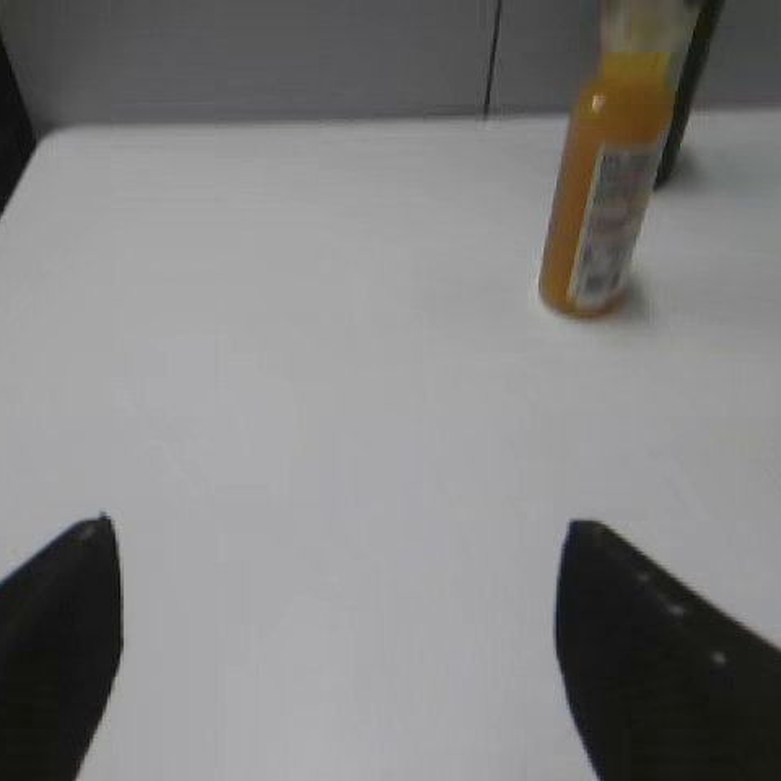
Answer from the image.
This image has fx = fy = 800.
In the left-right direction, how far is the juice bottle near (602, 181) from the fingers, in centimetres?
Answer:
right 15.4 centimetres
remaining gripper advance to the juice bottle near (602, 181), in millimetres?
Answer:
around 365 millimetres
